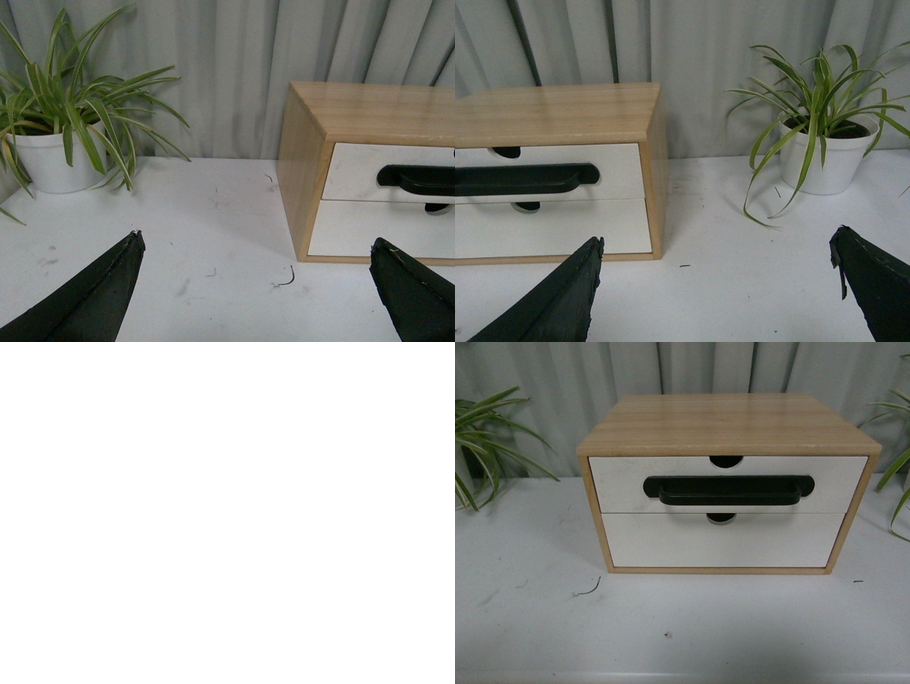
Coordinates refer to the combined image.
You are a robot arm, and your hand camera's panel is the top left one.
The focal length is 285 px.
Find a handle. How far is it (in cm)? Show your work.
Pixel: (419, 178)
Opposite edges: (415, 194), (416, 165)
Span in the image = √((416 - 415)² + (194 - 165)²) = 29 px
Physical span ≈ 3.5 cm
Depth = focal length × physical span / span in the image = 285 × 3.5 / 29 = 34.4 cm
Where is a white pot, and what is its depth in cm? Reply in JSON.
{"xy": [50, 160], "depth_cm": 50.1}
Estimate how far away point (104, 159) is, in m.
0.568
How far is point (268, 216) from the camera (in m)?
0.524
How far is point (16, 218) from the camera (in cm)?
49.0
